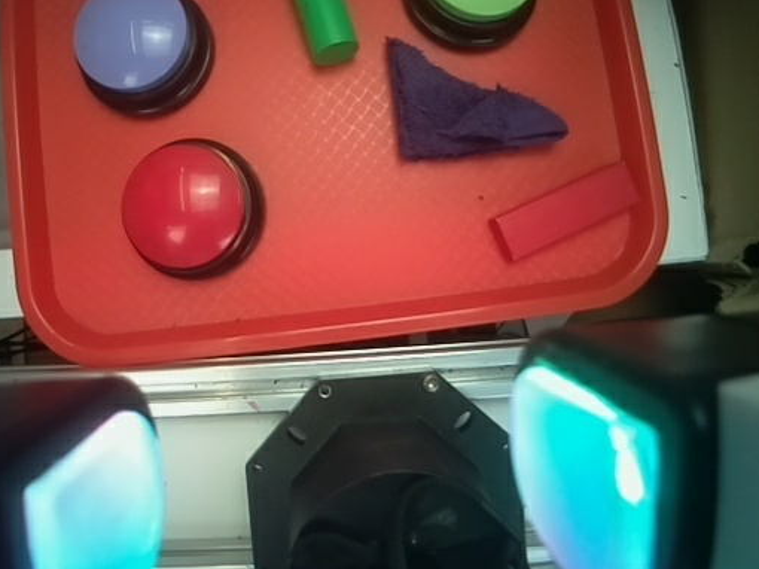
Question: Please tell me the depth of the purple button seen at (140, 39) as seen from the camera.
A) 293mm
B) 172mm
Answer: A) 293mm

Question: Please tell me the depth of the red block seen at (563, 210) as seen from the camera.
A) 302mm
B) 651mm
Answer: A) 302mm

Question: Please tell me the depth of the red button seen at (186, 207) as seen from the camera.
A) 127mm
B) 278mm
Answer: B) 278mm

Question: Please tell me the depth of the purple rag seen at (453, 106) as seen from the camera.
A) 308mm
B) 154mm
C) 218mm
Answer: A) 308mm

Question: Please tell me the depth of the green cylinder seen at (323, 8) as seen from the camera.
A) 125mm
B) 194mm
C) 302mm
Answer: C) 302mm

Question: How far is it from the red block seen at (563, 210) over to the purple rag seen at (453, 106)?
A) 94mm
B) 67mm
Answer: A) 94mm

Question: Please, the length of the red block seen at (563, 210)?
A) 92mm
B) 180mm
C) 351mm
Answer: A) 92mm

